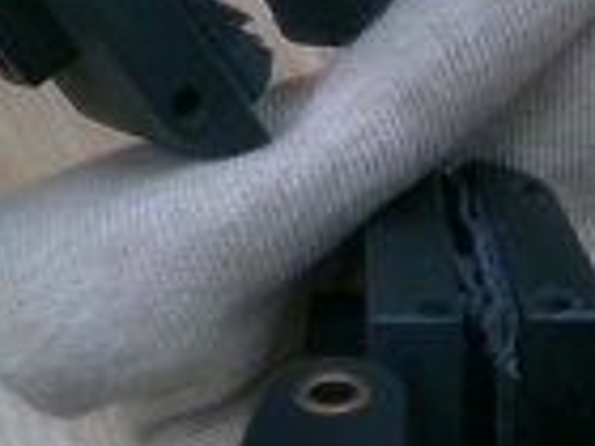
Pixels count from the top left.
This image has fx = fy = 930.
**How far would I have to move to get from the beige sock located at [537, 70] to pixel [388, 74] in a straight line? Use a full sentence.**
The distance separating the beige sock located at [537, 70] and pixel [388, 74] is roughly 14 mm.

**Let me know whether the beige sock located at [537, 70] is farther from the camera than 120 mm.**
no

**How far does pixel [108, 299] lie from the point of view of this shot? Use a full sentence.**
The z-distance from the camera to pixel [108, 299] is 83 mm.

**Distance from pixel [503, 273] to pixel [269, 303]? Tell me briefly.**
Straight-line distance, pixel [269, 303] to pixel [503, 273]: 24 mm.

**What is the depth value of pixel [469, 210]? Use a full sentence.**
The picture puts pixel [469, 210] at a depth of 81 mm.

